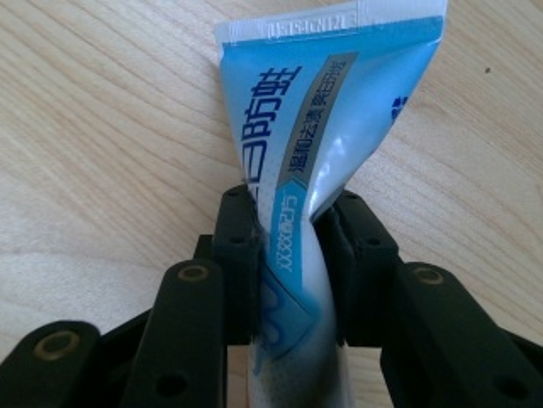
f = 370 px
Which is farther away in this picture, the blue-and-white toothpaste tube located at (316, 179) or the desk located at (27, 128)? desk
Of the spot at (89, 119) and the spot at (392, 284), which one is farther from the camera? spot at (89, 119)
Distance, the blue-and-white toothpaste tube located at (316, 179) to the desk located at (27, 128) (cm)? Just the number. 8.8
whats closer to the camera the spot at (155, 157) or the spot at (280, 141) spot at (280, 141)
